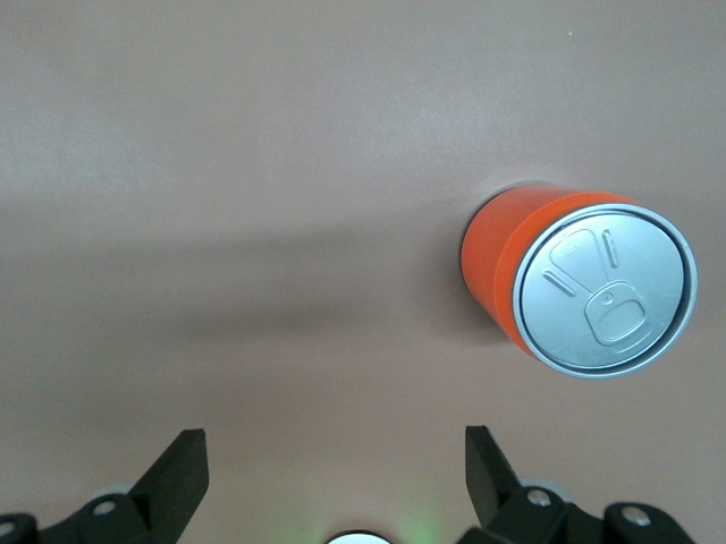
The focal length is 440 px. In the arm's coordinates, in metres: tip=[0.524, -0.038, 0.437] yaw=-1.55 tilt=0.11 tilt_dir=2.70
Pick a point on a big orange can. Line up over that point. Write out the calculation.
Big orange can: pixel (579, 289)
Where the gripper would land: (370, 247)
Error right in the image ~ 0.194 m
Error up in the image ~ -0.007 m
Image right, in the arm's axes = (cos(yaw), sin(yaw)) = (cos(-1.55), sin(-1.55)) = (0.021, -1.000)
Image up, in the arm's axes = (-sin(yaw), cos(yaw)) = (1.000, 0.021)
Move = error right * image right + error up * image up = 0.194 * (0.021, -1.000) + (-0.007) * (1.000, 0.021) = (-0.003, -0.194) m
Goal = tip + move = (0.524, -0.038) + (-0.003, -0.194) = (0.521, -0.232) m
Distance to move = sqrt((-0.003)**2 + (-0.194)**2) = 0.194 m
Already lined up (within 0.02 m)? 0.194 >= 0.02, so no
